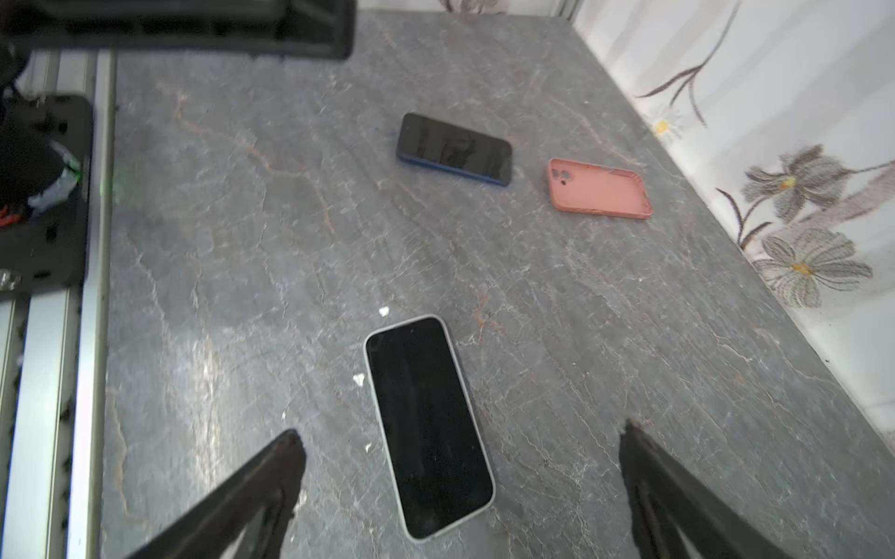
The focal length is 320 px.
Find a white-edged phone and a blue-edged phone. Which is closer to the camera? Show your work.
White-edged phone: pixel (425, 387), depth ≈ 26.9 cm
Blue-edged phone: pixel (455, 150), depth ≈ 40.0 cm
Depths: 26.9 < 40.0
Closer to the camera: white-edged phone
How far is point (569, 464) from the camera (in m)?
0.279
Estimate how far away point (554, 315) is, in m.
0.339
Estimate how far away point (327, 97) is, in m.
0.400
